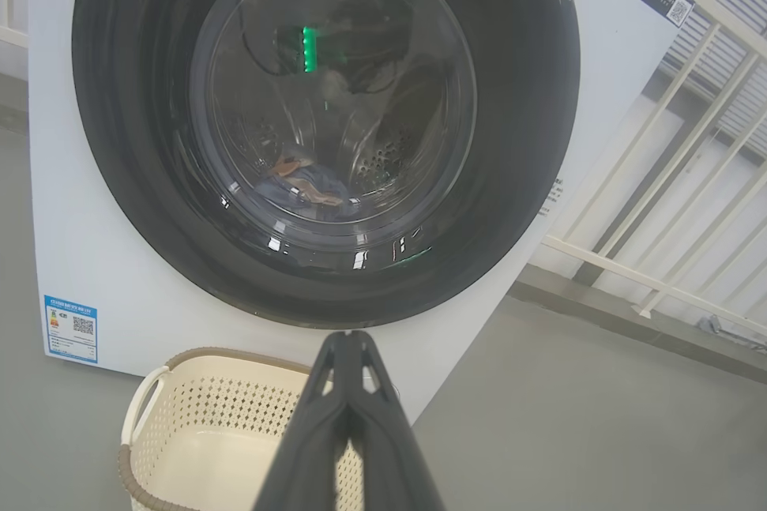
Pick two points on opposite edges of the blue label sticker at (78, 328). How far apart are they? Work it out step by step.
Real size: about 6.9 cm
Edges: (46, 329), (97, 328)
Size in the image = sqrt((97 - 46)^2 + (329 - 328)^2) = 51 px
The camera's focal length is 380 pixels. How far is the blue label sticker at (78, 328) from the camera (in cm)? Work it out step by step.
Distance = focal length * real size / size in the image = 380 * 6.9 / 51 = 51.4 cm
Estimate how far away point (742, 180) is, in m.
1.33
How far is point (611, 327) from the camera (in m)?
1.48
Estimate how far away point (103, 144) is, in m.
0.35
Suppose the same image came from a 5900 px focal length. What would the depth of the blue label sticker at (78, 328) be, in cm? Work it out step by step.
Distance = focal length * real size / size in the image = 5900 * 6.9 / 51 = 798.2 cm
